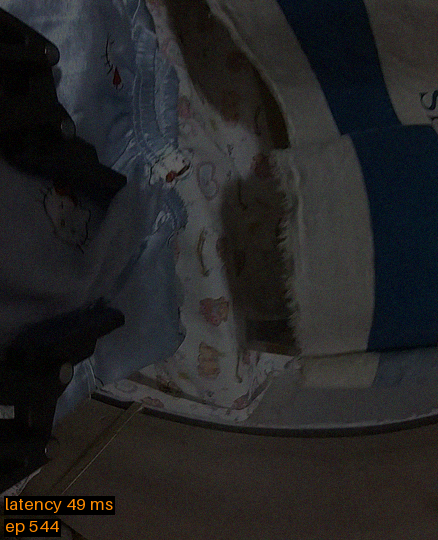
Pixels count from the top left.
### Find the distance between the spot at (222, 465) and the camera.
244 millimetres

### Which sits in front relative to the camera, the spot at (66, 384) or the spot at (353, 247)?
the spot at (66, 384)

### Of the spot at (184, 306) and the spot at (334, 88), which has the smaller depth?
the spot at (334, 88)

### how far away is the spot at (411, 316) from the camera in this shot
130 millimetres

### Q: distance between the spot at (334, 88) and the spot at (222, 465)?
378 millimetres

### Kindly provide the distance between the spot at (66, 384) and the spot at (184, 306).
184 millimetres

